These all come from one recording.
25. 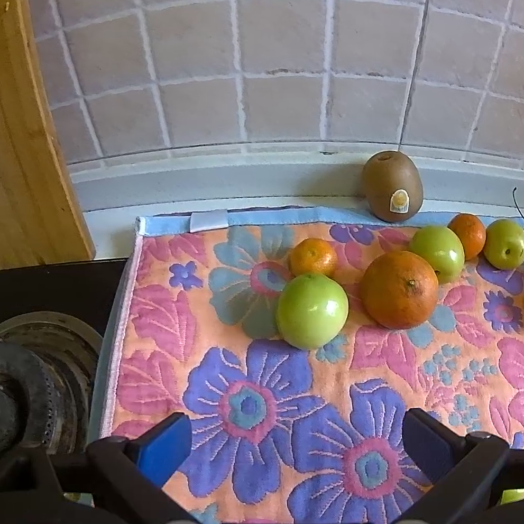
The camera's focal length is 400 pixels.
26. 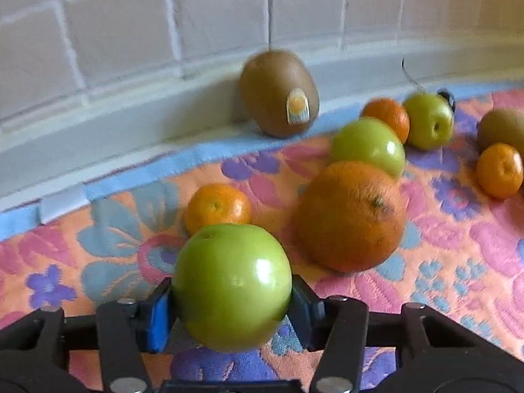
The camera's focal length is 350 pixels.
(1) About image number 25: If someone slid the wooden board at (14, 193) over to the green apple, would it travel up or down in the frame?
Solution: down
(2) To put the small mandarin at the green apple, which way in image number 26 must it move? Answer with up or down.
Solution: down
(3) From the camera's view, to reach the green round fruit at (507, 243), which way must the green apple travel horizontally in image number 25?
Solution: right
